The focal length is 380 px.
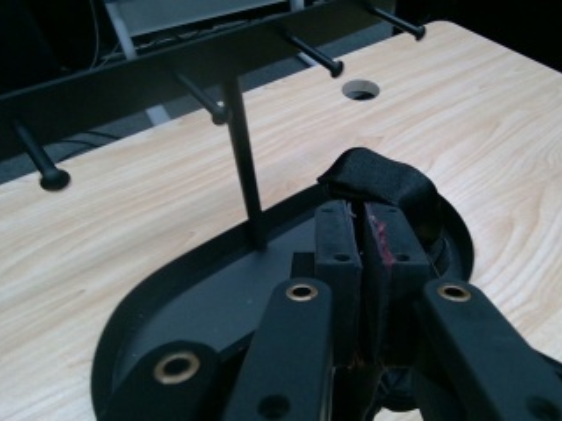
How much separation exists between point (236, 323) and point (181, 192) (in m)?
0.157

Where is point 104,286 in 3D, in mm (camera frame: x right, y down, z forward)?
(-144, 63, 326)

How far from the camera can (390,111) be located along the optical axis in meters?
0.454

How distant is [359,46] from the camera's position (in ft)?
6.288

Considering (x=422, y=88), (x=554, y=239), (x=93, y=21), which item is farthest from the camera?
(x=93, y=21)

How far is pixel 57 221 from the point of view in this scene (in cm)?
37.6

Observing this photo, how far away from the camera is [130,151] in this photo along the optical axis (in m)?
0.435

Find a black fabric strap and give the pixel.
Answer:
(380, 176)

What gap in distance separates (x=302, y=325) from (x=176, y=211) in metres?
0.329

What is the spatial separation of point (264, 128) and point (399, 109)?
167 mm

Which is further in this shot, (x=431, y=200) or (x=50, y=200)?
(x=50, y=200)

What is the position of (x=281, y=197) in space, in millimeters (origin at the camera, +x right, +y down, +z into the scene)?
(2, -13, 377)

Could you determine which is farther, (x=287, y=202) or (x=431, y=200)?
(x=287, y=202)

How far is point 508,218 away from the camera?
1.104 feet

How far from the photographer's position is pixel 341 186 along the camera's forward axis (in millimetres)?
130

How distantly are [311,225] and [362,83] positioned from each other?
0.250 meters

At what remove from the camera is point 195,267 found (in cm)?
31.5

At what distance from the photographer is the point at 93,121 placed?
0.171 meters
